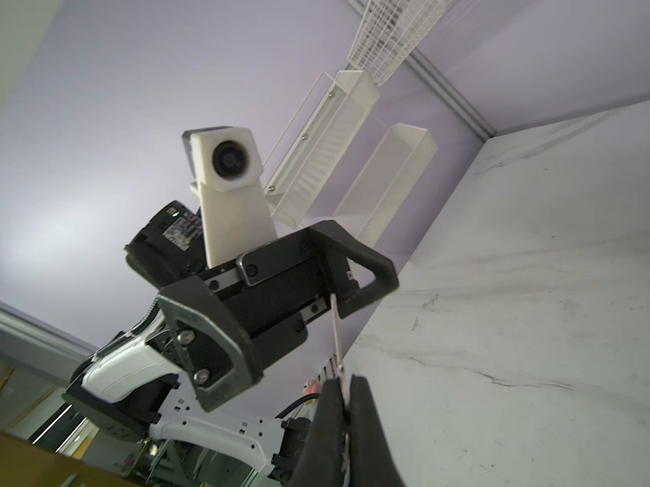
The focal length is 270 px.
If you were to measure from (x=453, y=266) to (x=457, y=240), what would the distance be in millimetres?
66

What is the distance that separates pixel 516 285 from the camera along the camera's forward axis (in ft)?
1.298

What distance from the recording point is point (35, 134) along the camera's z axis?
0.622m

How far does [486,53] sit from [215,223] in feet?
2.078

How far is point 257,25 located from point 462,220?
61.5 centimetres

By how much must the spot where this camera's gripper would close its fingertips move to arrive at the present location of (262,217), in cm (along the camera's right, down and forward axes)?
(-4.8, -6.5, 9.7)

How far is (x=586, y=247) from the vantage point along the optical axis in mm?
335

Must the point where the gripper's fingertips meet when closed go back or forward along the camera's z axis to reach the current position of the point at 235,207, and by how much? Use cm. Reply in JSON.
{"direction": "forward", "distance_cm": 8.3}

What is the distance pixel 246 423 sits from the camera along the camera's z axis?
1.516 feet

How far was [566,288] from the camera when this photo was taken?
333 mm

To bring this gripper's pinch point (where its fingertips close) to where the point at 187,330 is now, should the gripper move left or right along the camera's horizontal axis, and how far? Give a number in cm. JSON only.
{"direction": "left", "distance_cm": 7.5}

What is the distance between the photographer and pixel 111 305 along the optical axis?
709 millimetres

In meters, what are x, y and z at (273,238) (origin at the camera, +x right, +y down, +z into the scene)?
(-0.037, -0.004, 0.203)

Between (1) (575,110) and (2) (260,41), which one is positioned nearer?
(1) (575,110)

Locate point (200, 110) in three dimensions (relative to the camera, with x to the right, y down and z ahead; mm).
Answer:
(-281, -285, 638)

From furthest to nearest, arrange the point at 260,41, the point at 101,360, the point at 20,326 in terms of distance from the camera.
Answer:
the point at 20,326 → the point at 260,41 → the point at 101,360

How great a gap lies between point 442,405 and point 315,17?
0.768 m

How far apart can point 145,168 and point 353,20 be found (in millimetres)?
578

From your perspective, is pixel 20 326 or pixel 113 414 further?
pixel 20 326

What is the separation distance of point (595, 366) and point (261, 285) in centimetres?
34.8

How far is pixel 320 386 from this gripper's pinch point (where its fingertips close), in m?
0.740

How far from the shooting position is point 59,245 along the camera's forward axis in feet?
2.201

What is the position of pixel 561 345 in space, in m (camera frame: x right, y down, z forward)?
(0.278, 0.113, 0.306)

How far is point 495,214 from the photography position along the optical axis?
51.4cm

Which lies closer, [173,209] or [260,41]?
[173,209]

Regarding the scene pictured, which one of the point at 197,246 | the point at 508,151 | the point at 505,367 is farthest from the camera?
the point at 508,151

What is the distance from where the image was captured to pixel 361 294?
6.51 inches
